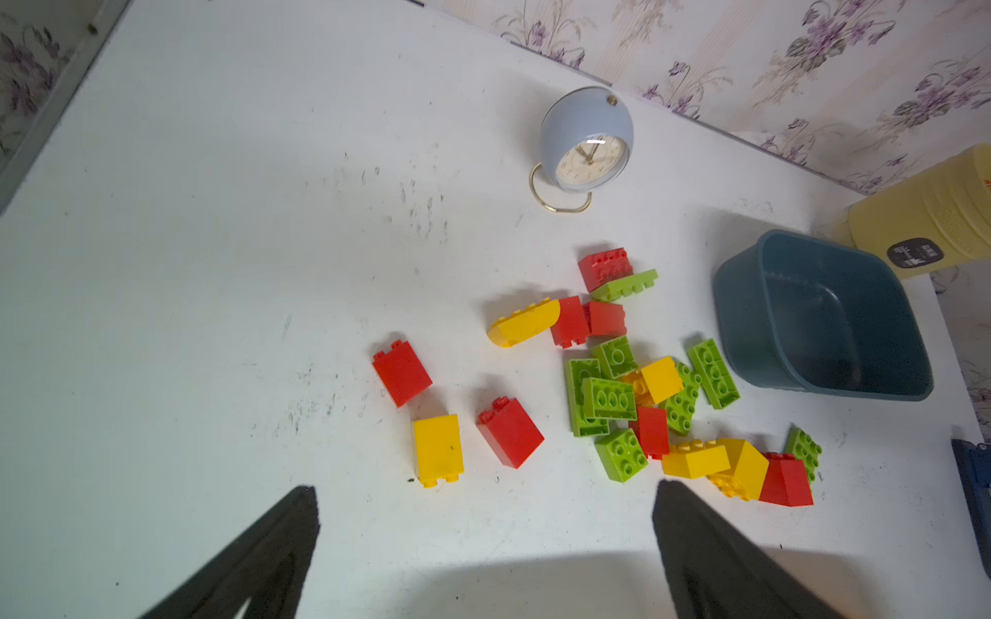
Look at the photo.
From the viewpoint of someone looking out from the camera, is the red studded plastic brick located at [786, 482] on their left or right? Format: JSON
Answer: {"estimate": "right"}
If the camera pans right, will the red studded plastic brick located at [786, 482] drift toward the middle of the frame? Format: JSON
Answer: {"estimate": "yes"}
